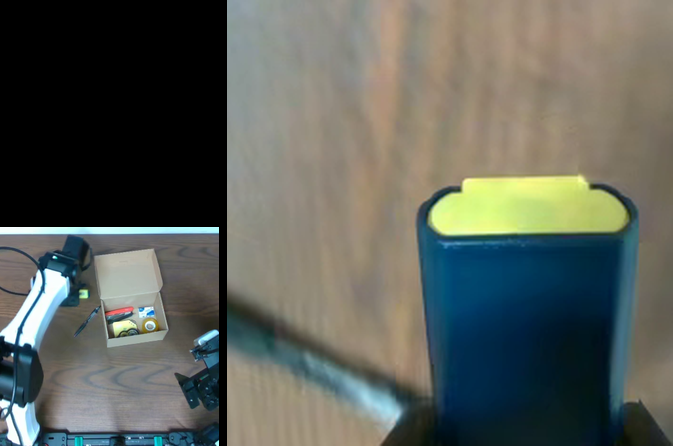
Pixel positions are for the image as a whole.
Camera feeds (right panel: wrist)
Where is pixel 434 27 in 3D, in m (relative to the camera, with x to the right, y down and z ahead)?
(-0.004, -0.064, 0.204)

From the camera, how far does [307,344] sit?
22.6 centimetres

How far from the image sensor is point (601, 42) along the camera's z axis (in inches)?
8.48

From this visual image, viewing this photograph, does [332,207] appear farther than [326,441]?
No

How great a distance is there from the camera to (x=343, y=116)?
0.677 ft

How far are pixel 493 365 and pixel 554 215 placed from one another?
20 mm

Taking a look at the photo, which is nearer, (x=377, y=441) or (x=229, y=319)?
(x=229, y=319)

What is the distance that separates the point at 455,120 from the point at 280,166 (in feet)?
0.194

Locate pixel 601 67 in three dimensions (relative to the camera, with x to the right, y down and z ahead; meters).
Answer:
(0.055, -0.056, 0.218)

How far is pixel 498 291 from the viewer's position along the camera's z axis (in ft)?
0.234

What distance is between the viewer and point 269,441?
23.4 centimetres

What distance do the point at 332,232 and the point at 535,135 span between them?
0.079m

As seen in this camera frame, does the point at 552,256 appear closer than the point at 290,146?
Yes

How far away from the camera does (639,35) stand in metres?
0.217

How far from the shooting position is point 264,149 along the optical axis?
0.204m

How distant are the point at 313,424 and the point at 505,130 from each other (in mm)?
129

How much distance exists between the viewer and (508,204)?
7.5 cm
